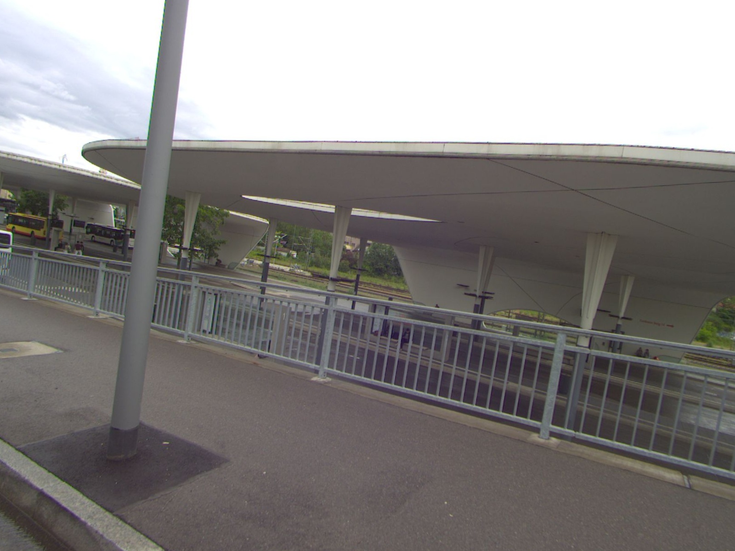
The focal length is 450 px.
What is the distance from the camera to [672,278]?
2802cm

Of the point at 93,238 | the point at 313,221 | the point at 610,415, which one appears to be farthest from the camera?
the point at 93,238

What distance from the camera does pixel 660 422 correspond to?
20.0m

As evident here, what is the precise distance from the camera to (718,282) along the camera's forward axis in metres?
26.5

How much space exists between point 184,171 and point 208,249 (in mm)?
22050

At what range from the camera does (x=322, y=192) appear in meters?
15.1

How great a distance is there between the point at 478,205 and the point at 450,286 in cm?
3637

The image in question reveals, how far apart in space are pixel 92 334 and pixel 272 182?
982cm

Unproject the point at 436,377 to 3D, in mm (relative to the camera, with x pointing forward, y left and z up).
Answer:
(22360, -3424, -4893)

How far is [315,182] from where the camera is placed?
14.2 metres

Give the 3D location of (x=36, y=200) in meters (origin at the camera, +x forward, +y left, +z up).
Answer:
(71.08, 51.22, 11.15)

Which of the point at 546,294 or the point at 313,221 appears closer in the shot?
the point at 313,221

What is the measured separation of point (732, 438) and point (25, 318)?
2537 cm

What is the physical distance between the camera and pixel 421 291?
4980 cm

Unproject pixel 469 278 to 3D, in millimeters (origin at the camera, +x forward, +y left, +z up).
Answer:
(46829, -10569, -326)

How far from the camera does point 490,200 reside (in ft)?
38.2

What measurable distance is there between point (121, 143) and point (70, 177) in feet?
64.6

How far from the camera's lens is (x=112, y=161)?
19.7m

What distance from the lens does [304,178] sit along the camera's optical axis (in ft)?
46.6

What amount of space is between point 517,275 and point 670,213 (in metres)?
35.4

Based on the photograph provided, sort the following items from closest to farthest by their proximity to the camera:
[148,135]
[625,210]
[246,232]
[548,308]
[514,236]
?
[148,135] < [625,210] < [514,236] < [548,308] < [246,232]

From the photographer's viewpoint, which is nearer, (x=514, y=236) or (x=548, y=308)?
(x=514, y=236)

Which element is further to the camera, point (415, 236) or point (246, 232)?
point (246, 232)
